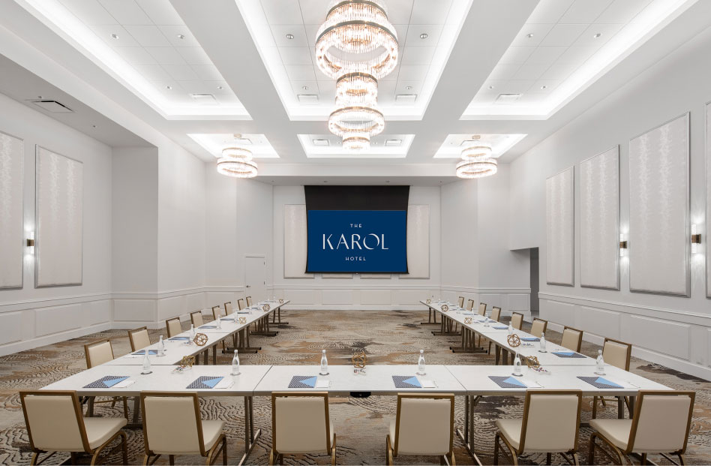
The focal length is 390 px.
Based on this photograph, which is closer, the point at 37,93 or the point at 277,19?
the point at 277,19

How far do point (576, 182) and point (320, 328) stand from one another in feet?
23.9

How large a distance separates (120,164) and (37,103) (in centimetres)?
298

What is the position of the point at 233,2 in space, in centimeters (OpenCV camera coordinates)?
(-150, -283, 481)

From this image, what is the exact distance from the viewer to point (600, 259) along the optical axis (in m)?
8.13

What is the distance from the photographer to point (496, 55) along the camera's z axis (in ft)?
19.9

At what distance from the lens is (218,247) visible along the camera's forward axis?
1340 centimetres

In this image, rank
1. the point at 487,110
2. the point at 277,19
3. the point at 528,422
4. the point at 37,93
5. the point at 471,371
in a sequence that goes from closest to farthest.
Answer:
the point at 528,422 < the point at 471,371 < the point at 277,19 < the point at 37,93 < the point at 487,110

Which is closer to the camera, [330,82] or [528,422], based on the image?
[528,422]

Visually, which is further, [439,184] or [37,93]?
[439,184]

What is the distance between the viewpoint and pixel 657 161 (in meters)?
6.60

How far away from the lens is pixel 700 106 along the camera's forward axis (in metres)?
5.81

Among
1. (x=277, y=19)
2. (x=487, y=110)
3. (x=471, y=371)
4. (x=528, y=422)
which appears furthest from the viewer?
(x=487, y=110)

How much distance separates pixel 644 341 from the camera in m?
6.86

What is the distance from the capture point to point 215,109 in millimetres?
8992

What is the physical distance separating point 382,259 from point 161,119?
864 cm

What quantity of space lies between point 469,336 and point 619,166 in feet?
14.8

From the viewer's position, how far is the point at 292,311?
13.9 metres

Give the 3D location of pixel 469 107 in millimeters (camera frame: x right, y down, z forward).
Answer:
(2601, -2867, 8945)

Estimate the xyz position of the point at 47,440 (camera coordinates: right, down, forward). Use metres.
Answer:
(-2.27, 1.53, 2.88)

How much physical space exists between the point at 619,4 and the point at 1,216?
10596mm

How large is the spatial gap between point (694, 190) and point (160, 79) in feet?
30.8

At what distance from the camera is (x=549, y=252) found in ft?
33.9
